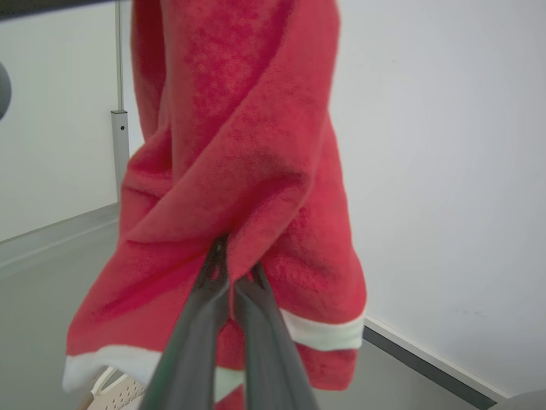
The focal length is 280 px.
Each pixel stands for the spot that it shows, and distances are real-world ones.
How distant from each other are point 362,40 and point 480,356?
2.280ft

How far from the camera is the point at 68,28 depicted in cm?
57.7

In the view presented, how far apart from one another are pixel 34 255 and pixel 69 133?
0.339m

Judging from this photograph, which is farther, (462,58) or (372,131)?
(372,131)

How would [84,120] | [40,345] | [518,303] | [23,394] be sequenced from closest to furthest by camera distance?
1. [23,394]
2. [40,345]
3. [518,303]
4. [84,120]

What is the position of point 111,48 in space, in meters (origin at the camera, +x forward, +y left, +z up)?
(0.676, 0.409, 0.400)

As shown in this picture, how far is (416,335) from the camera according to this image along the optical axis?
2.201 feet

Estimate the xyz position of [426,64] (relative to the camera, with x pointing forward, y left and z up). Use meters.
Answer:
(0.523, -0.263, 0.242)

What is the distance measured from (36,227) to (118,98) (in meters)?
0.407

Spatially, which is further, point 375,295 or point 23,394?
point 375,295

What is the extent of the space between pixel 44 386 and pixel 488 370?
88.2 cm

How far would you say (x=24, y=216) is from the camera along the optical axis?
1.977 feet

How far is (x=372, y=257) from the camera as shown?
2.223 ft

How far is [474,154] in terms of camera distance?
0.524m

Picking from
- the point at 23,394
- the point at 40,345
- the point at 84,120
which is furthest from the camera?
the point at 84,120

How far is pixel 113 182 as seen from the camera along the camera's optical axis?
784 millimetres

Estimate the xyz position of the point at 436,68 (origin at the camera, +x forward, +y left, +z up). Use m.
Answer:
(0.518, -0.277, 0.233)

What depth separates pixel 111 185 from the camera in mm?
785

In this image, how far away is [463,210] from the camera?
21.91 inches

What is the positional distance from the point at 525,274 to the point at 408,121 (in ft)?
1.144

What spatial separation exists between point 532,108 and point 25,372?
935mm

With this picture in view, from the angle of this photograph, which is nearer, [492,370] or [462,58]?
[462,58]

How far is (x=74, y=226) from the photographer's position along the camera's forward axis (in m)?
0.719
